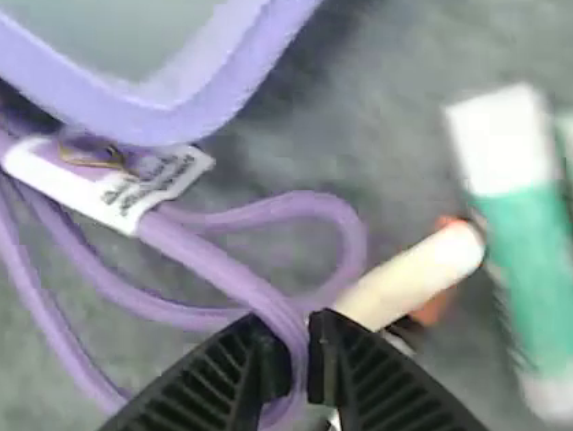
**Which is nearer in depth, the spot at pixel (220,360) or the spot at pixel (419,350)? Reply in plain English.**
The spot at pixel (220,360) is nearer.

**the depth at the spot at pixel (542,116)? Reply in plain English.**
Close to 13.2 cm.

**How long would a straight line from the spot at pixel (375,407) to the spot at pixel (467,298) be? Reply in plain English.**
It comes to 6.5 cm.

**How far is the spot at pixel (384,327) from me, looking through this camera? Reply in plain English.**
About 15.5 cm.

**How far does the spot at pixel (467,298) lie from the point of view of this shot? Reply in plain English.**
Looks like 15.5 cm.

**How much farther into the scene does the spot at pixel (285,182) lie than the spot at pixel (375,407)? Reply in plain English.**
The spot at pixel (285,182) sits 5.1 cm further back.

